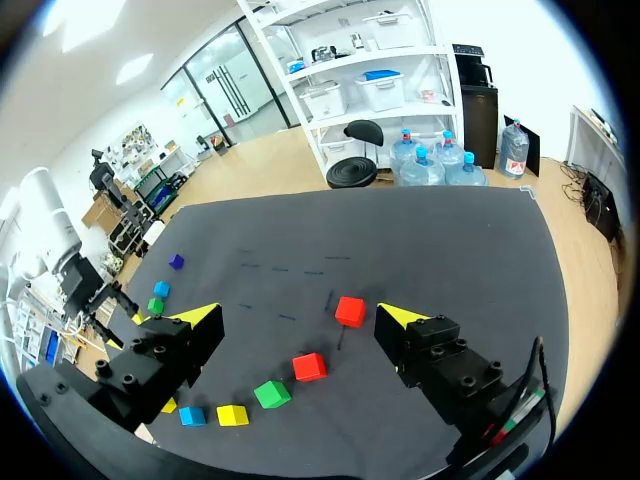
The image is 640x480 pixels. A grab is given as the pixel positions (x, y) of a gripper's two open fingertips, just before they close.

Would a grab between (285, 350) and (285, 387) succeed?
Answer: No

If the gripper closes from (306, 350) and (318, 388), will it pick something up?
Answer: Yes

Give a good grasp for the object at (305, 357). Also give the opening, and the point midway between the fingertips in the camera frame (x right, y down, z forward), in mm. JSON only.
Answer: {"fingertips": [[294, 373], [333, 362]], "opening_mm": 54, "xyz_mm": [9, 173, 229]}

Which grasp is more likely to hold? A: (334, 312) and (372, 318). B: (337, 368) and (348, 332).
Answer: A

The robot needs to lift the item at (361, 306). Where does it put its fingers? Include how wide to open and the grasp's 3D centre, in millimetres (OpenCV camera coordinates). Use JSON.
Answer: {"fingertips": [[326, 318], [380, 311]], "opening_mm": 74, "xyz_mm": [62, 110, 262]}

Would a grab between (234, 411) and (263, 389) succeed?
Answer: No

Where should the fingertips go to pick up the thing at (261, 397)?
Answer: [[264, 374], [291, 416]]

